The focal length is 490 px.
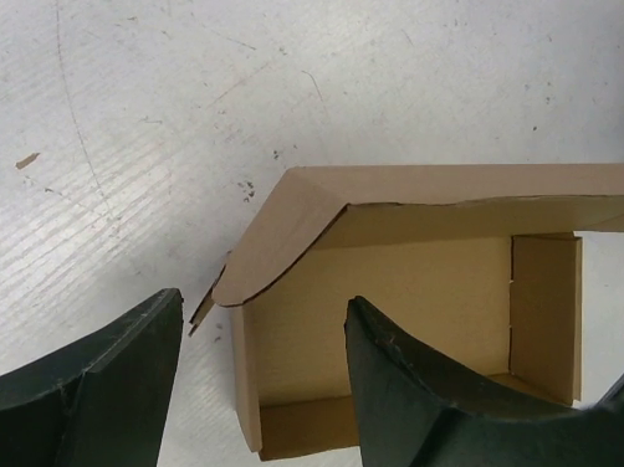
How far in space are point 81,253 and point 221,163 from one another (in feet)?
0.284

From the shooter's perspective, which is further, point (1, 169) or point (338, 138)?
point (338, 138)

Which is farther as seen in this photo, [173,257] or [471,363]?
[471,363]

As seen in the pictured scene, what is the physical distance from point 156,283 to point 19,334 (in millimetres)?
70

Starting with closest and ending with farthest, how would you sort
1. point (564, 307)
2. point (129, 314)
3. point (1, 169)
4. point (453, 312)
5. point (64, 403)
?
point (64, 403) < point (129, 314) < point (1, 169) < point (564, 307) < point (453, 312)

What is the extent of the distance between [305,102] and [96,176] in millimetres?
121

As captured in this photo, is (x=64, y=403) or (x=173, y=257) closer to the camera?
(x=64, y=403)

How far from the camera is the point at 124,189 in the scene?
0.246 m

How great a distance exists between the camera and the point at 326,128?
0.283 metres

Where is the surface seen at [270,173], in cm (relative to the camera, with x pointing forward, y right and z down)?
(27.2, -2.3, -3.3)

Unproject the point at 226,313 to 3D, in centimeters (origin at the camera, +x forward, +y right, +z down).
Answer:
(26.4, -4.7, 4.4)

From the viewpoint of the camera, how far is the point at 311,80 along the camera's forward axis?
0.281 metres

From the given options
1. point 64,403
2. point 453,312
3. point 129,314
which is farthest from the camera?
point 453,312

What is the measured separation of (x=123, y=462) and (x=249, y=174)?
7.53 inches

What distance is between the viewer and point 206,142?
0.261 metres

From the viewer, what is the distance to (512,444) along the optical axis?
0.151 ft

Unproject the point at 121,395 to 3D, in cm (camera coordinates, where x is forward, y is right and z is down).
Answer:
(9.1, -3.7, 3.2)

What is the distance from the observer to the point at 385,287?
29.3cm

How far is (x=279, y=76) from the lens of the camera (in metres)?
0.274

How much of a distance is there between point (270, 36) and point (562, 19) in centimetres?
20.4

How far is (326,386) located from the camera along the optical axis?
280 mm

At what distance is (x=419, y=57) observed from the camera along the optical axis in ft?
0.997

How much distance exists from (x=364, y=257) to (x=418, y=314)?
0.050 metres
